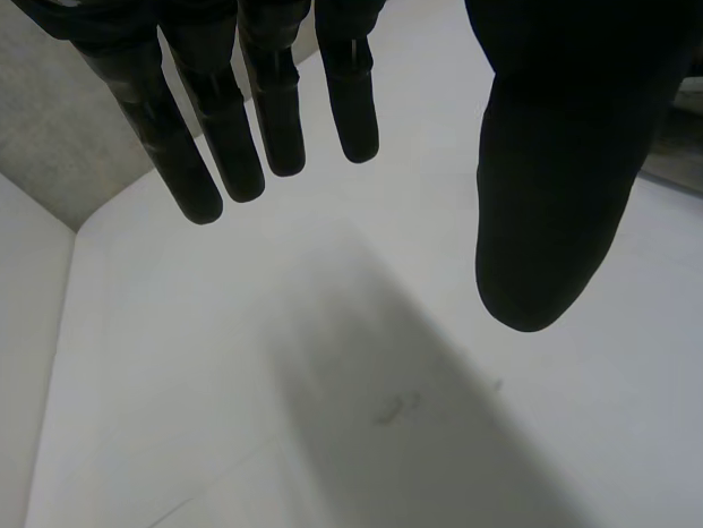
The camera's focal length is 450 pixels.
the point at (66,179) vs the point at (394,334), which is further away
Answer: The point at (66,179) is farther.
What's the camera depth reading for the point at (143,194)?
Answer: The camera is 61.6 centimetres from the point at (143,194).
I'm checking: the point at (635,514) further than 6 centimetres from the camera?
Answer: yes
how far apart the point at (394,334) and the point at (66,179)
Answer: Roughly 59.7 centimetres.
